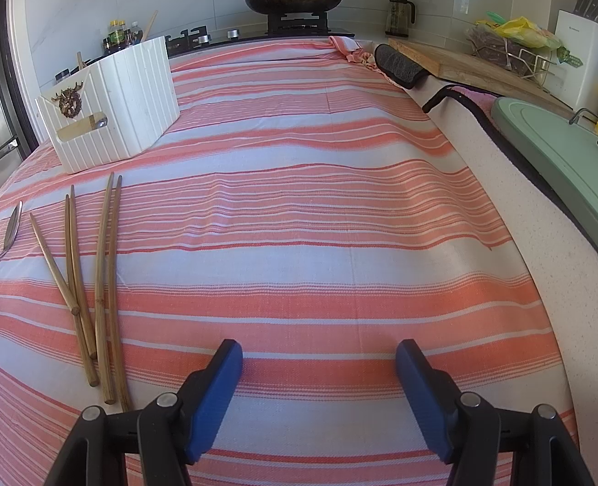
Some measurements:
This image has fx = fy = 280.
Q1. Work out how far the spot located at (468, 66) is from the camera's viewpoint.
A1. around 249 mm

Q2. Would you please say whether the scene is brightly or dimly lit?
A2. Brightly lit.

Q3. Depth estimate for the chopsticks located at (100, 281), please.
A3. around 148 mm

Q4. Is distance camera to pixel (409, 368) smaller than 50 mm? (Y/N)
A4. N

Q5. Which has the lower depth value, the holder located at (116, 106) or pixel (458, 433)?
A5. pixel (458, 433)

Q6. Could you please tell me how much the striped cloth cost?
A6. Sorry, the photo can't show that.

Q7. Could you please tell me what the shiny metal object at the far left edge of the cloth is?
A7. It appears to be a metal spoon, partly cut off by the edge of the photo.

